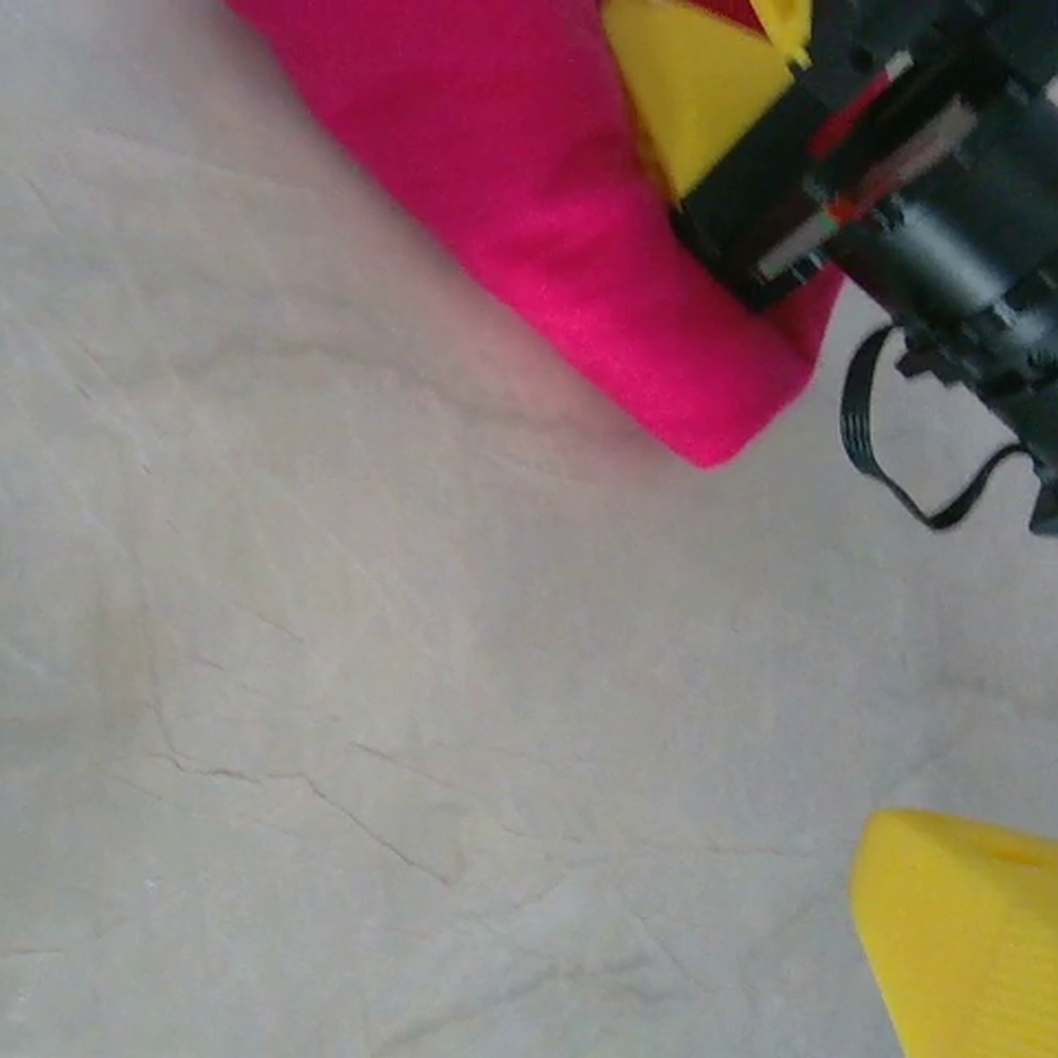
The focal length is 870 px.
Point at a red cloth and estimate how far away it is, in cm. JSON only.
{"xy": [483, 109], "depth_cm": 22.0}
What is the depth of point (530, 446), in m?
0.274
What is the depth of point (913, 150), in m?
0.189
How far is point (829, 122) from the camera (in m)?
0.251
